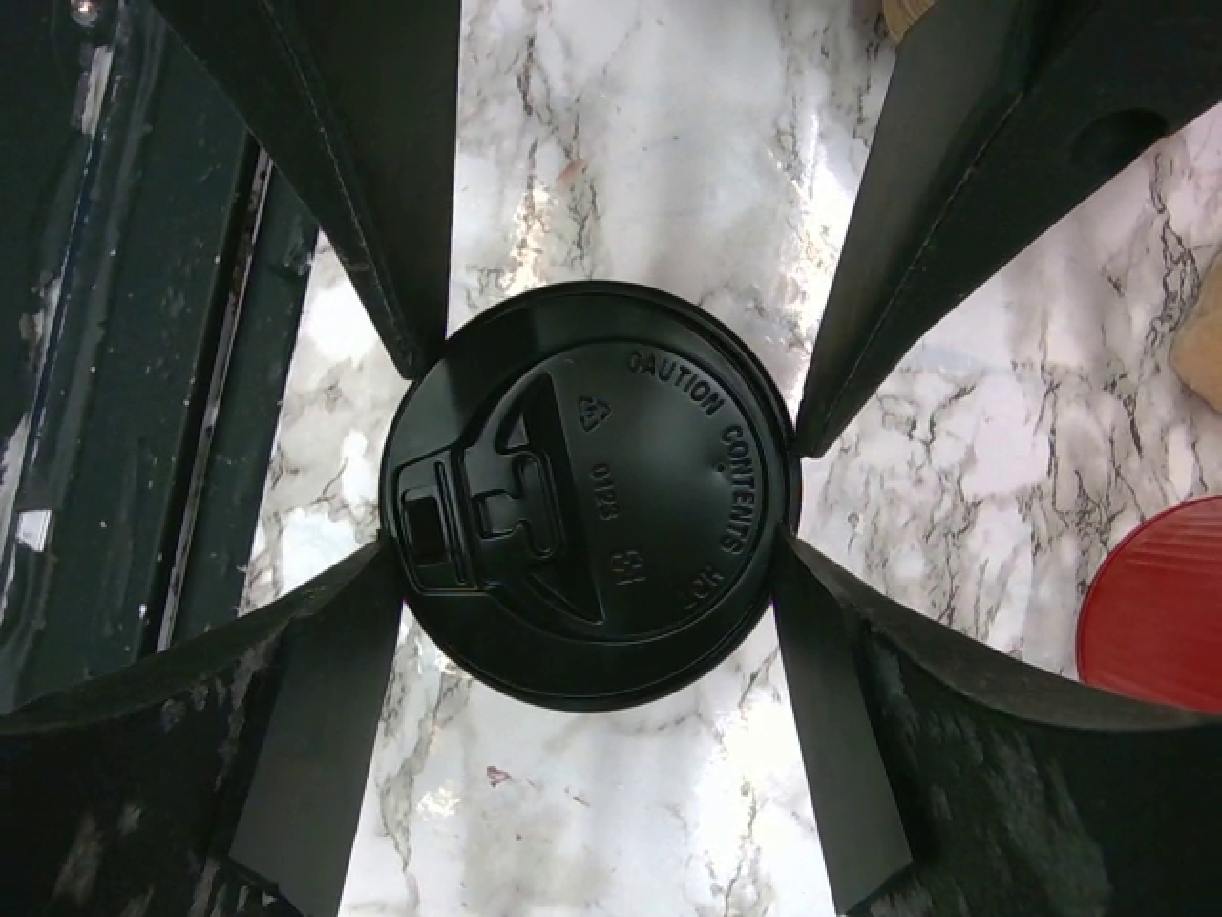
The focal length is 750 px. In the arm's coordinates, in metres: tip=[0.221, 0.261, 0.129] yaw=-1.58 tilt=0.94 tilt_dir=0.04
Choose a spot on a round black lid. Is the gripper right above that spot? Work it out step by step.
Round black lid: pixel (592, 478)
Where the gripper would land: (585, 561)
Error right in the image ≈ 0.002 m
Error up in the image ≈ 0.016 m
Image right, in the arm's axes = (cos(yaw), sin(yaw)) = (cos(-1.58), sin(-1.58)) = (-0.009, -1.000)
Image up, in the arm's axes = (-sin(yaw), cos(yaw)) = (1.000, -0.009)
Move = error right * image right + error up * image up = 0.002 * (-0.009, -1.000) + 0.016 * (1.000, -0.009) = (0.016, -0.002) m
Target = tip + move = (0.221, 0.261) + (0.016, -0.002) = (0.237, 0.259) m
Length of the move = sqrt(0.016^2 + (-0.002)^2) = 0.016 m
Lined up (within 0.02 m)? 0.016 < 0.02, so yes
